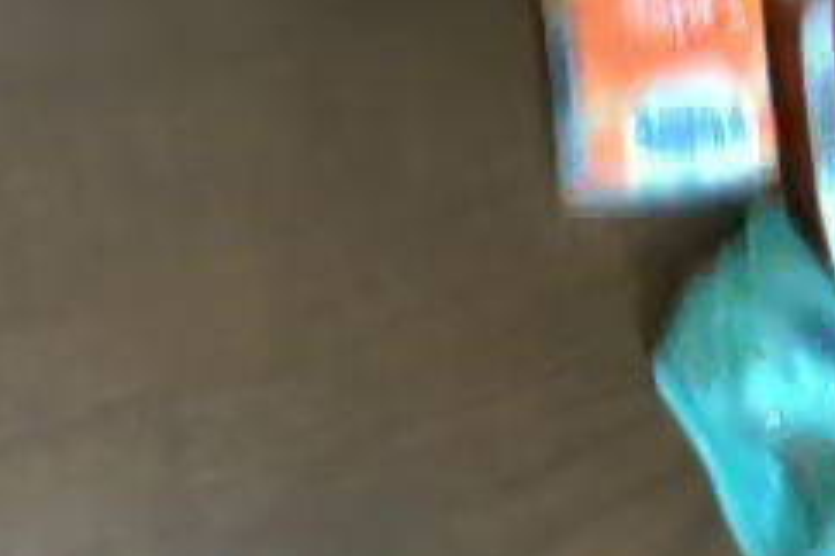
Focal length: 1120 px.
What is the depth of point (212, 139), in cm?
29.4
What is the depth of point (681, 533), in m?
0.315
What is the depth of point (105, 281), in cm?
29.1
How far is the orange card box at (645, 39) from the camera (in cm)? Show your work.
Real size ~ 5.4 cm
Opposite edges: (547, 49), (763, 27)
Size in the image = sqrt((763 - 547)**2 + (49 - 27)**2) = 217 px
Depth = focal length * real size / size in the image = 1120 * 5.4 / 217 = 27.9 cm
